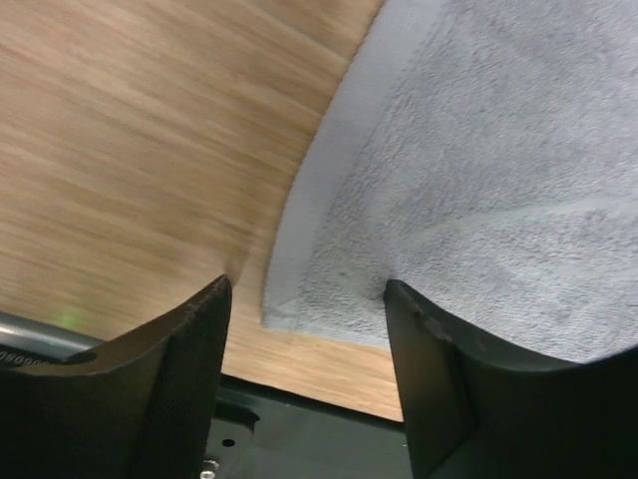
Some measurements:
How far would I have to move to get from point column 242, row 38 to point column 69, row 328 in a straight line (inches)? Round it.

5 inches

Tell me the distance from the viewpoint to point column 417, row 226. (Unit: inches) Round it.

6 inches

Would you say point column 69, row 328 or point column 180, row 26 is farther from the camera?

point column 69, row 328

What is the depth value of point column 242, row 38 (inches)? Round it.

4 inches

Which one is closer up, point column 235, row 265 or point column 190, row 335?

point column 190, row 335

